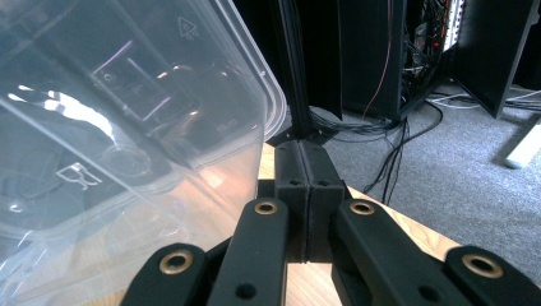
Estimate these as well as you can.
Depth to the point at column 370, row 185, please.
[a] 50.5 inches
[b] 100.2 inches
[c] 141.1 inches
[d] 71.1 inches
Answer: [a] 50.5 inches
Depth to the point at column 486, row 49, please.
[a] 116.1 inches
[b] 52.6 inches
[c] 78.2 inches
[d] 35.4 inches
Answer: [b] 52.6 inches
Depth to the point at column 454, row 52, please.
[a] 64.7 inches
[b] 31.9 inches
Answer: [a] 64.7 inches
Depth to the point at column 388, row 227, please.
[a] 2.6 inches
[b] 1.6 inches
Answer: [a] 2.6 inches
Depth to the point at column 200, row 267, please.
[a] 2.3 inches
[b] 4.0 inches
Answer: [a] 2.3 inches
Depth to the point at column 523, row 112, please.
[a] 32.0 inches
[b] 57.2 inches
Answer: [b] 57.2 inches
